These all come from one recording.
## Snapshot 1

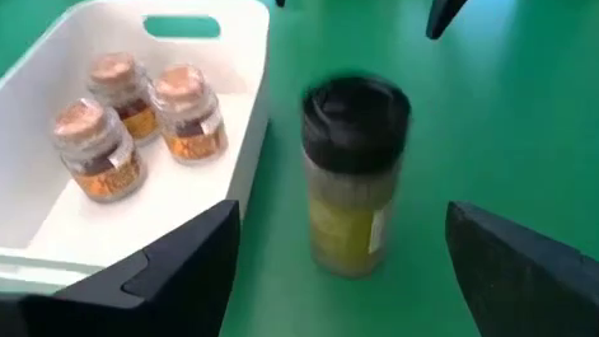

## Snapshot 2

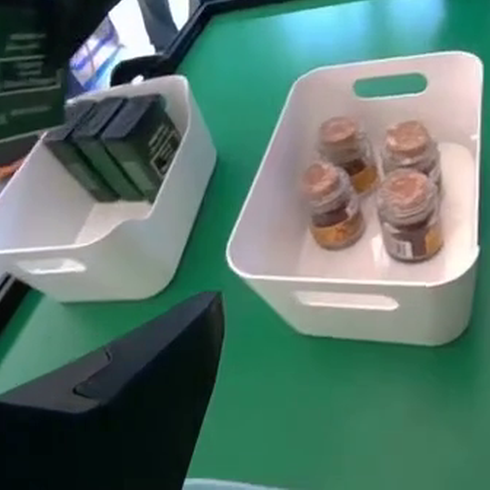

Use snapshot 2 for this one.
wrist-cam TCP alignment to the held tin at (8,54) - Left: 7.0 inches; up: 2.3 inches.
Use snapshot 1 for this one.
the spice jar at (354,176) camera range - 6.3 inches.
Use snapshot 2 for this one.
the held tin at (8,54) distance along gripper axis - 6.9 inches.
